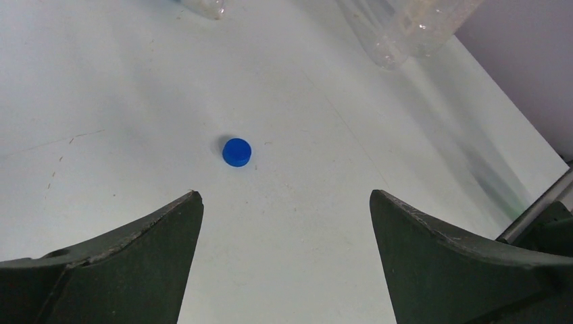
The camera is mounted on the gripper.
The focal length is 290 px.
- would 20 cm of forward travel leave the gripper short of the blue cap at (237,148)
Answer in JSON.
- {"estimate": false}
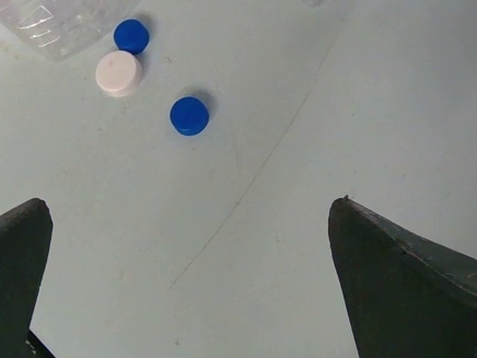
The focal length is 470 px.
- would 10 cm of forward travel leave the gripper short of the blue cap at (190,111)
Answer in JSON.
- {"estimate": true}
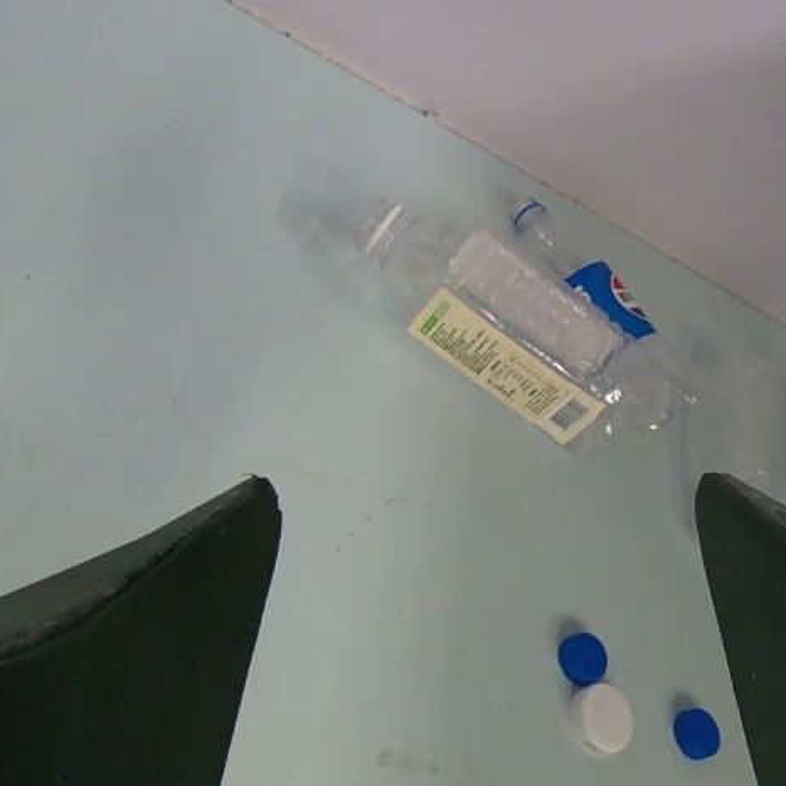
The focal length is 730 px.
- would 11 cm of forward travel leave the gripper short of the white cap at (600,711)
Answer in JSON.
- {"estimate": false}
